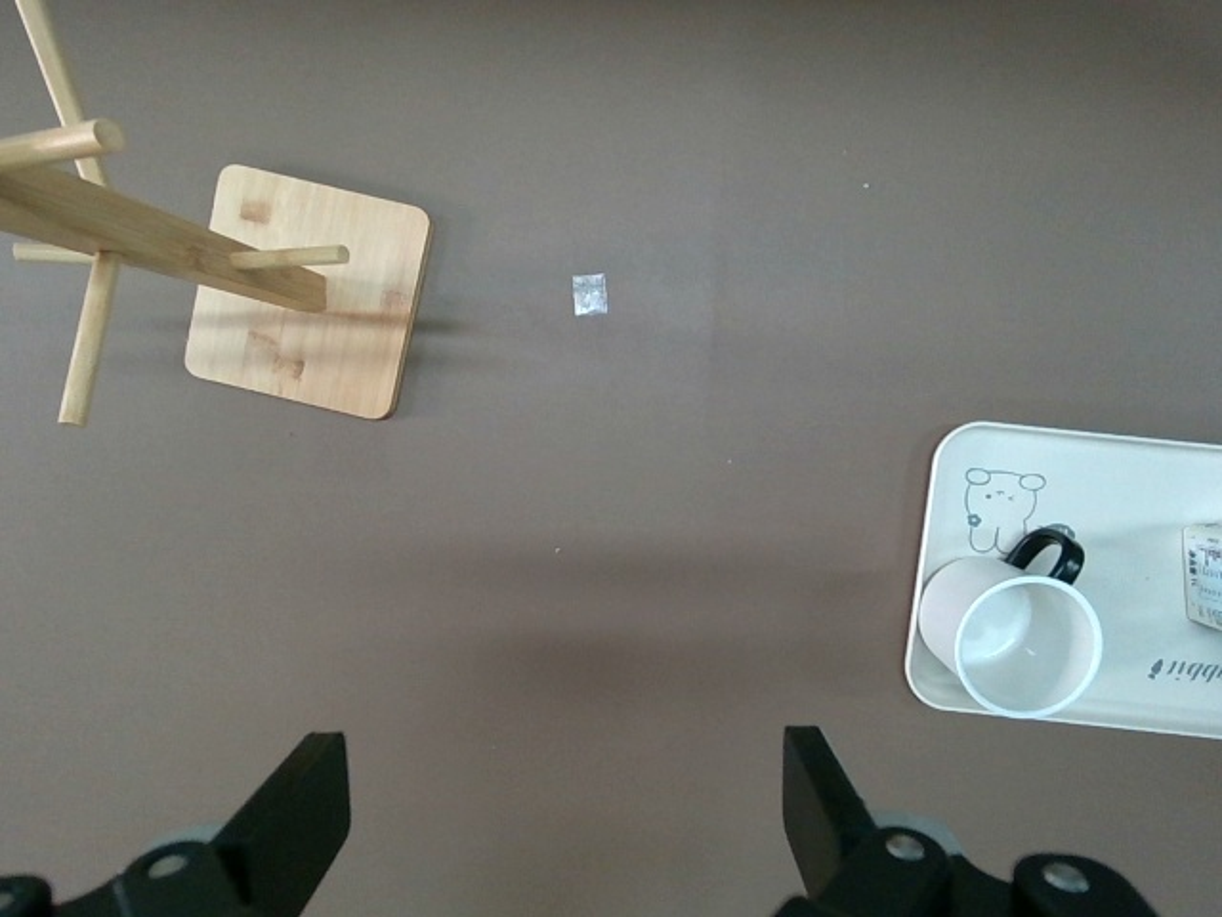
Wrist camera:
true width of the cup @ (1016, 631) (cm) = 9.8
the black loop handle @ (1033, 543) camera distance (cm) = 53.7
